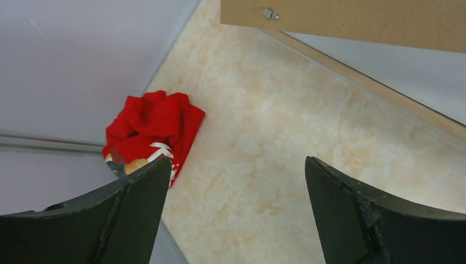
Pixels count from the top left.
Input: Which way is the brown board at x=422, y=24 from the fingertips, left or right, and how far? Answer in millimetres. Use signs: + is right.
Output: 150
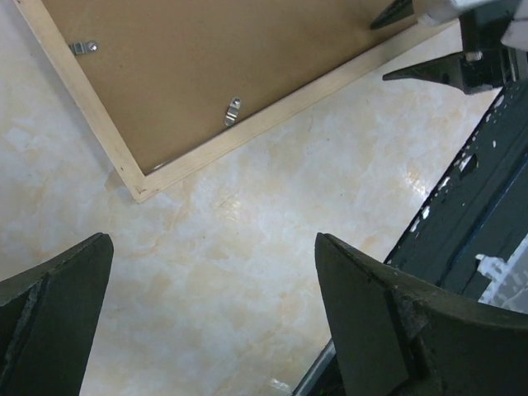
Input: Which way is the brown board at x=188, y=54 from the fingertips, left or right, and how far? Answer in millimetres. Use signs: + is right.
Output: -18
